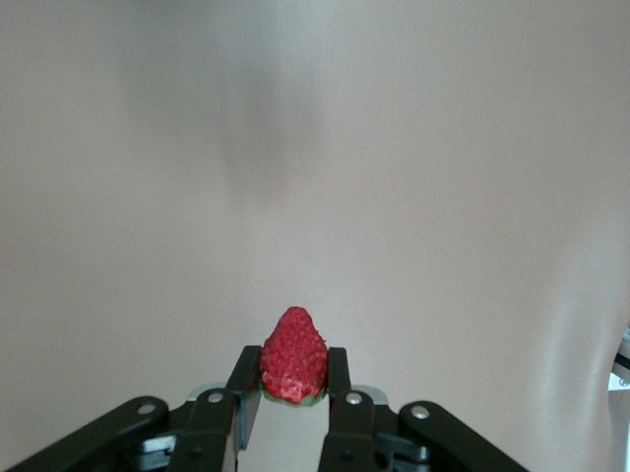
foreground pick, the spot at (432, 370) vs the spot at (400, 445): spot at (400, 445)
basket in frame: NO
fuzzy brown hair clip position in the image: Can't see any fuzzy brown hair clip
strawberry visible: YES
